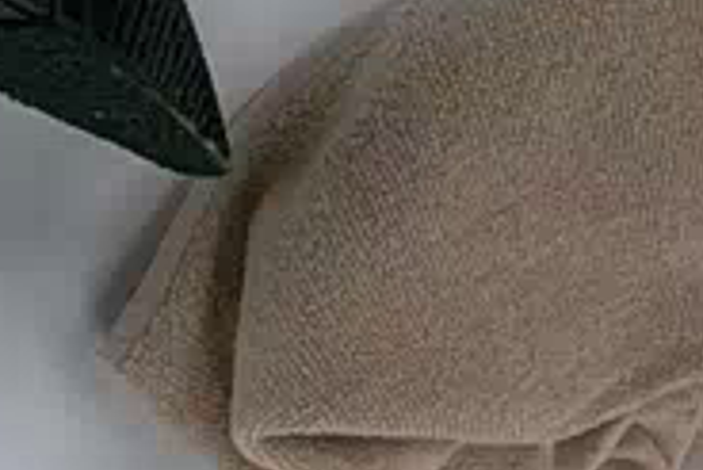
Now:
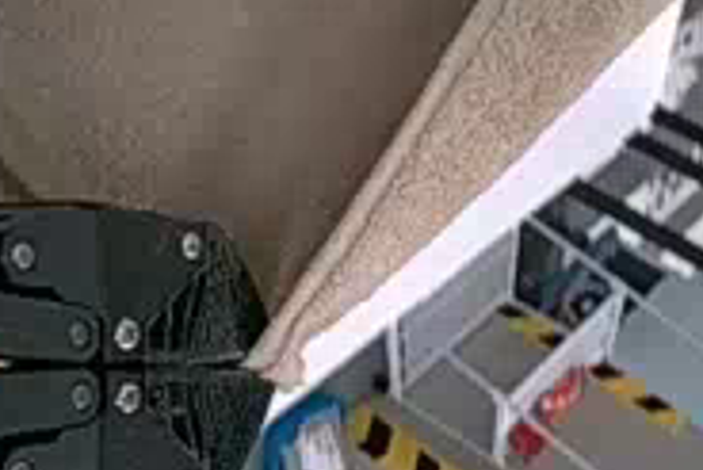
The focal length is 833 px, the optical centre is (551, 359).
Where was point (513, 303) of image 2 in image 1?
out of view
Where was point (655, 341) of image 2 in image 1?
out of view
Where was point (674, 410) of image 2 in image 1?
out of view
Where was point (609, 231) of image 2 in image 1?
out of view
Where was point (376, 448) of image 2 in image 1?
out of view
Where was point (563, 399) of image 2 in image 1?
out of view
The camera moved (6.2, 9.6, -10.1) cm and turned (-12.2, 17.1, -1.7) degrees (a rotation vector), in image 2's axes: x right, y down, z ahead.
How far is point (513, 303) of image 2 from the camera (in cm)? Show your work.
Match in image 1: out of view, so can't triangulate
Estimated depth: about 278.3 cm
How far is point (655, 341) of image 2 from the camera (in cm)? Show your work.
Match in image 1: out of view, so can't triangulate
Estimated depth: about 272.9 cm
